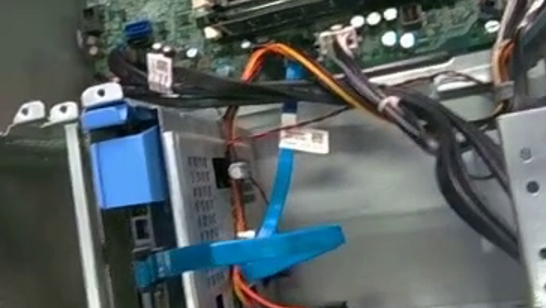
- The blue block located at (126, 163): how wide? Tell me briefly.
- The blue block located at (126, 163) measures 2.7 cm across.
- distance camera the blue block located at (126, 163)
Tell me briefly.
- From the lens, the blue block located at (126, 163) is about 23.1 cm away.
